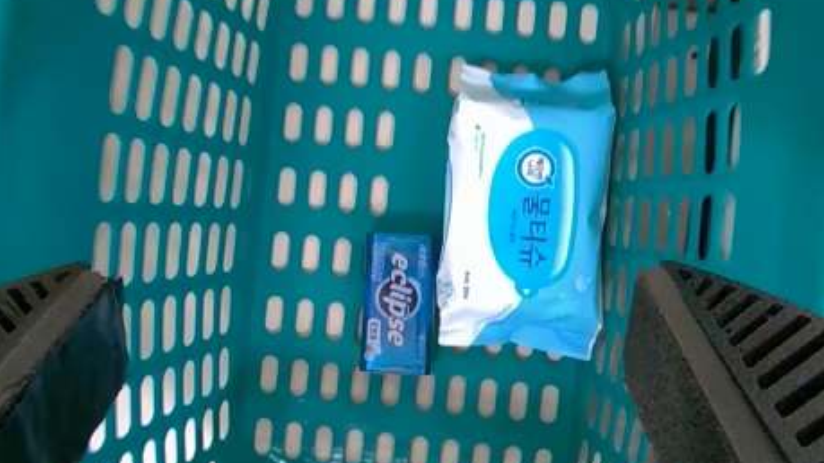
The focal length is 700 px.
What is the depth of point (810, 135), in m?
0.21
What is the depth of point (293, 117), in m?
0.41
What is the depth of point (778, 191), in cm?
22.1
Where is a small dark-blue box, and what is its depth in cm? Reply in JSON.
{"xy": [397, 313], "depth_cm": 38.1}
